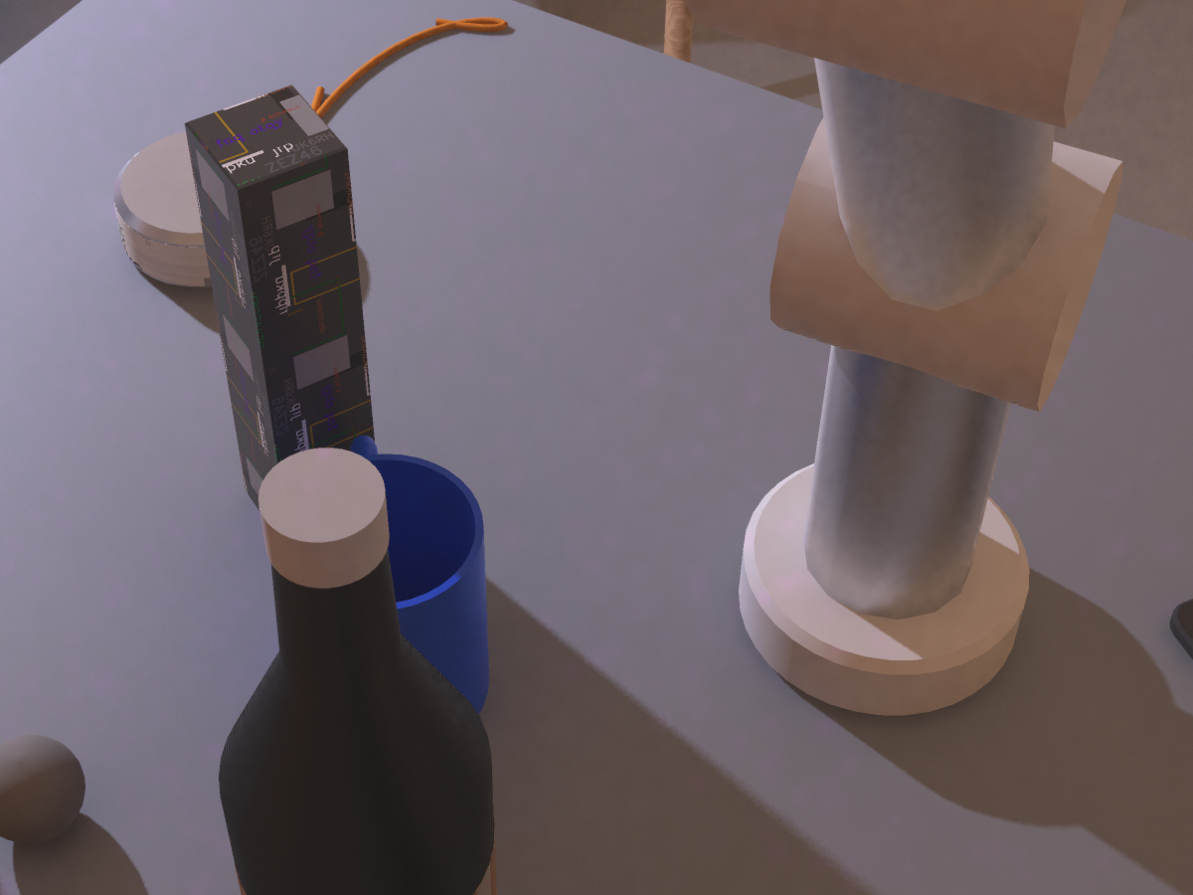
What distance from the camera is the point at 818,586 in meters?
0.807

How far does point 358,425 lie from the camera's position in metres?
0.825

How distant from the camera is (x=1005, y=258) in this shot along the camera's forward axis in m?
0.634

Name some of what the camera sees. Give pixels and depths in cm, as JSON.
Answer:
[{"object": "bottle", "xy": [350, 715], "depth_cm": 52.0}]

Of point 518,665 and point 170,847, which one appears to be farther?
point 518,665

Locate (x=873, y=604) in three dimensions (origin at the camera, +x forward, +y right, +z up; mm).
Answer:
(792, 108, -61)

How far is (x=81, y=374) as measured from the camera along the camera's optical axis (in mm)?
928

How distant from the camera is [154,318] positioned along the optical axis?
954mm

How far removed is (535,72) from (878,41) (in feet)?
2.062

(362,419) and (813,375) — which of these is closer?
(362,419)

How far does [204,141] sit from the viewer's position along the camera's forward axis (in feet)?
2.377

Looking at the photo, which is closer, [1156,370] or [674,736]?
[674,736]

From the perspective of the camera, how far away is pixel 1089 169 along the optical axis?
66.0 centimetres

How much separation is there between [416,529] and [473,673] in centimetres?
6.2

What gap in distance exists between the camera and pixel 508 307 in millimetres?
963

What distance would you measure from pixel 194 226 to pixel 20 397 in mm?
112

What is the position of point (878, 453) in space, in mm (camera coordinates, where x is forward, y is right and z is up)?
(733, 102, -2)

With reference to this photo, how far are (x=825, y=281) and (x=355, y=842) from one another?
25.3 cm
